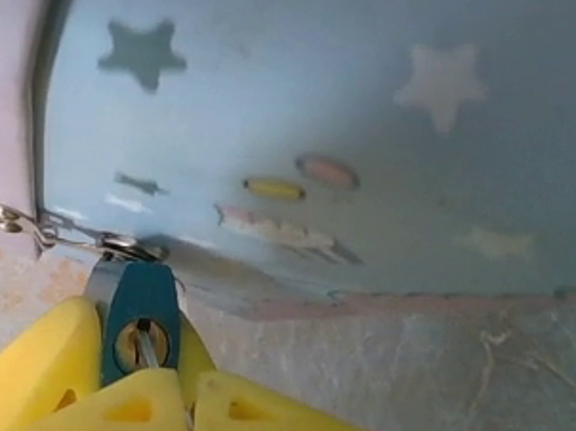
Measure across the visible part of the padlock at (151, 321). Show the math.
Physical size ~ 1.1 cm
Opposite edges: (104, 323), (182, 321)
Size in pixels = sqrt((182 - 104)**2 + (323 - 321)**2) = 78 px
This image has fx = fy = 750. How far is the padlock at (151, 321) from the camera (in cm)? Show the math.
Depth = focal length * physical size / size in pixels = 750 * 1.1 / 78 = 10.6 cm
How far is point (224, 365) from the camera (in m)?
0.512
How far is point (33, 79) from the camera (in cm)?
7.6
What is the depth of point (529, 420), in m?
0.182
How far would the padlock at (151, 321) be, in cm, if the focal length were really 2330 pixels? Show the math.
Depth = focal length * physical size / size in pixels = 2330 * 1.1 / 78 = 32.9 cm
